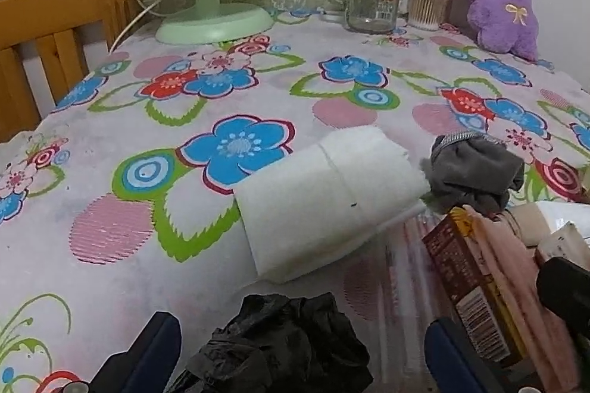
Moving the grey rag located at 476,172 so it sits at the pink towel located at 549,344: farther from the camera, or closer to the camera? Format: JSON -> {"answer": "closer"}
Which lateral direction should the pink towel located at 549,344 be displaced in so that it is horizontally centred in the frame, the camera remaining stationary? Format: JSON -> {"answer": "left"}
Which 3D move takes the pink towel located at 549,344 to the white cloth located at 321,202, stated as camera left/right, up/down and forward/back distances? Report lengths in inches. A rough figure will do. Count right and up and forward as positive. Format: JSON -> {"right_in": -3, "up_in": 2, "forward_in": 3}
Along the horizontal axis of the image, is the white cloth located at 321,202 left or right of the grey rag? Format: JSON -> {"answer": "left"}
